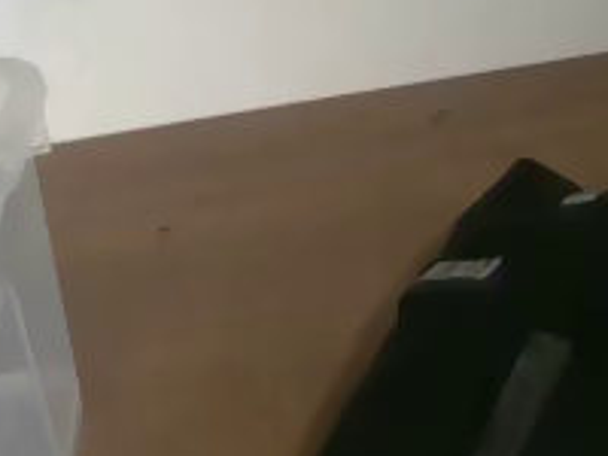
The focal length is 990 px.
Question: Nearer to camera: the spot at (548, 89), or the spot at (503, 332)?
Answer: the spot at (503, 332)

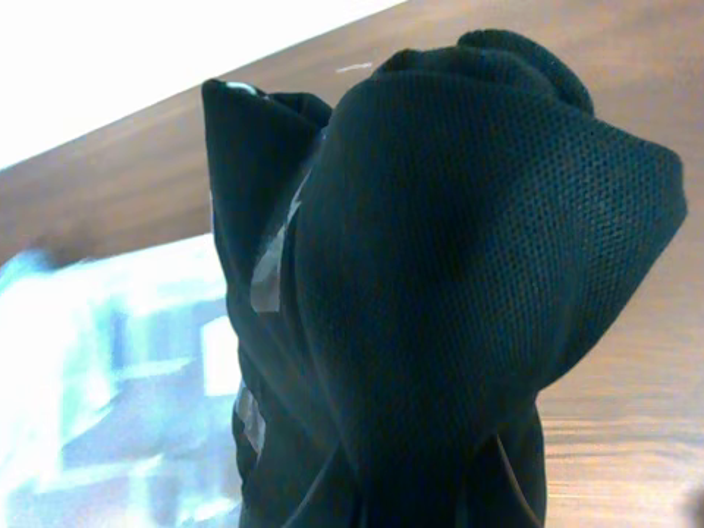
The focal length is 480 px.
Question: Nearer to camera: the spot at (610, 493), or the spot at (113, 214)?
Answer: the spot at (610, 493)

